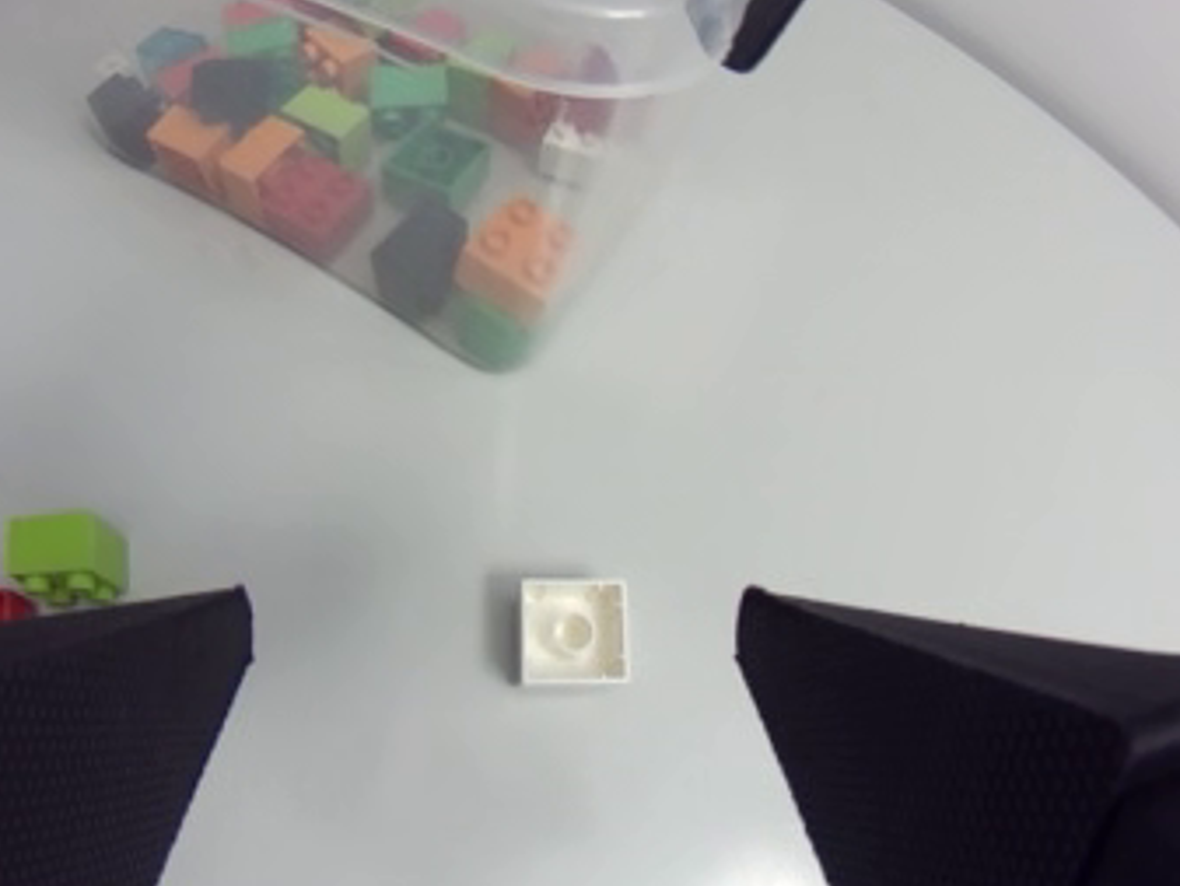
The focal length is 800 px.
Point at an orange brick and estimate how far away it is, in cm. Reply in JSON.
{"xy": [516, 250], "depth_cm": 21.1}
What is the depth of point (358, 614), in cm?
24.5
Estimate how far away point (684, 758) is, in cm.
23.1
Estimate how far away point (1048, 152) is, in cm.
38.0
